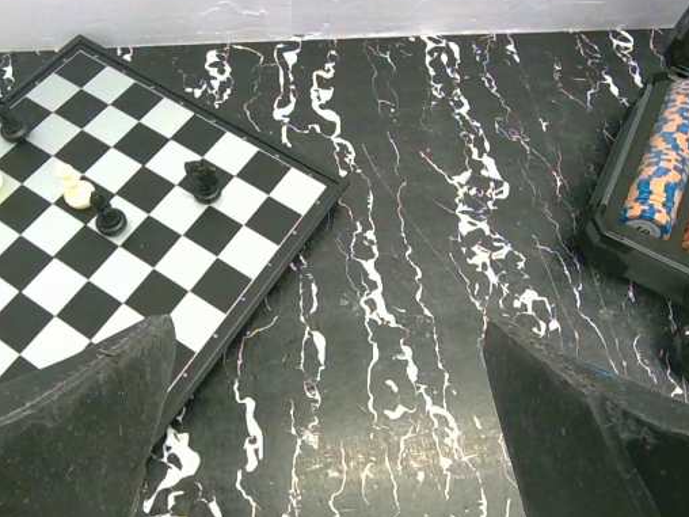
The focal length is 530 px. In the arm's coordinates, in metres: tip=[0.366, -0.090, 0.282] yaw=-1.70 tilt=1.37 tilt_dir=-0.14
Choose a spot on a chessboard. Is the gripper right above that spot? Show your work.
Chessboard: pixel (18, 282)
Spot straight below the gripper: (307, 464)
Error right in the picture ≈ -0.228 m
Error up in the picture ≈ 0.126 m
Picture right, in the arm's axes = (cos(yaw), sin(yaw)) = (cos(-1.70), sin(-1.70)) = (-0.129, -0.992)
Picture up, in the arm's axes = (-sin(yaw), cos(yaw)) = (0.992, -0.129)
Move = error right × picture right + error up × picture up = -0.228 × (-0.129, -0.992) + 0.126 × (0.992, -0.129) = (0.154, 0.210) m
Target = tip + move = (0.366, -0.090) + (0.154, 0.210) = (0.520, 0.120) m
Distance to move = √(0.154² + 0.210²) = 0.260 m
Lined up (within 0.02 m)? 0.260 ≥ 0.02, so no
